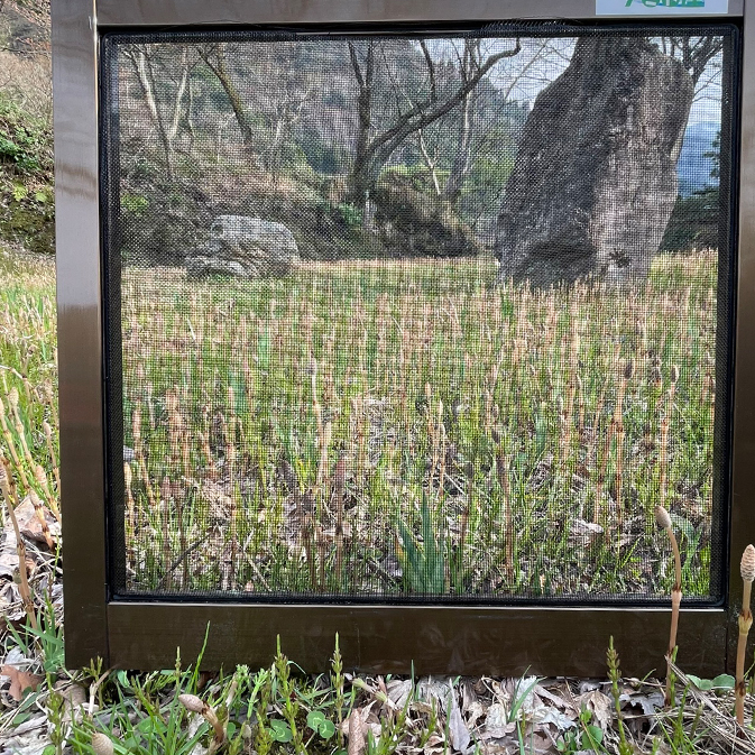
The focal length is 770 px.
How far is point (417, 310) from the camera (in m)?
0.339
